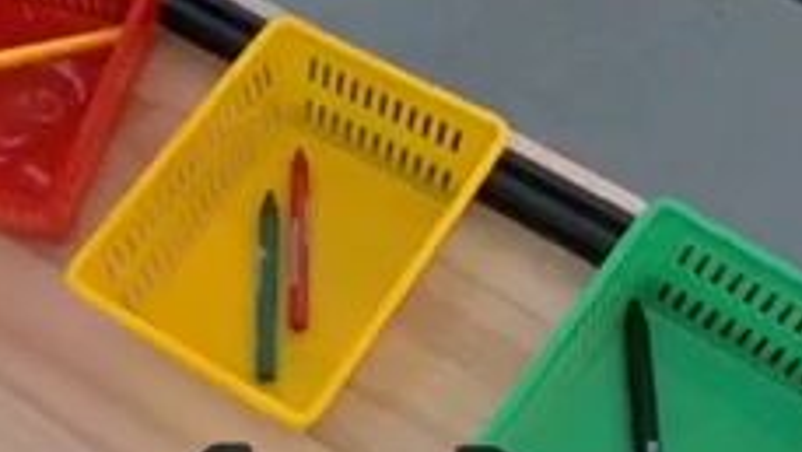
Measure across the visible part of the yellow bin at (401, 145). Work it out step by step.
Real size ≈ 11.7 cm
Opposite edges: (179, 131), (407, 287)
Size in the image = √((407 - 179)² + (287 - 131)²) = 276 px
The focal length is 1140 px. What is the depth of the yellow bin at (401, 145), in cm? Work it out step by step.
Depth = focal length · real size / size in the image = 1140 · 11.7 / 276 = 48.3 cm
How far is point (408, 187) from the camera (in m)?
0.51
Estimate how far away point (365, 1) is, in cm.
158.4
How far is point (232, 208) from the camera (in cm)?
50.5
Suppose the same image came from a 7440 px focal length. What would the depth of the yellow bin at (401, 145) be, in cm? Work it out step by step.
Depth = focal length · real size / size in the image = 7440 · 11.7 / 276 = 315.4 cm
